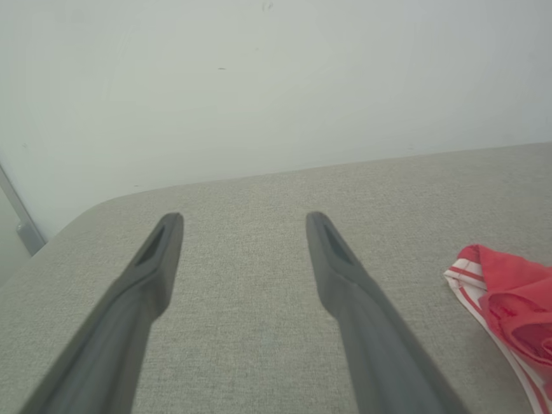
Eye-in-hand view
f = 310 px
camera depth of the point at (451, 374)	20.4 cm
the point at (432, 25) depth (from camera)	57.6 cm
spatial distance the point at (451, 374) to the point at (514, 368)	3.9 cm
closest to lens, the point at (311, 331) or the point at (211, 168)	the point at (311, 331)
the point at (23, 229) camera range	78.9 cm
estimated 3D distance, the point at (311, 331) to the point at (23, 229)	90.1 cm
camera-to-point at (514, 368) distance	20.1 cm
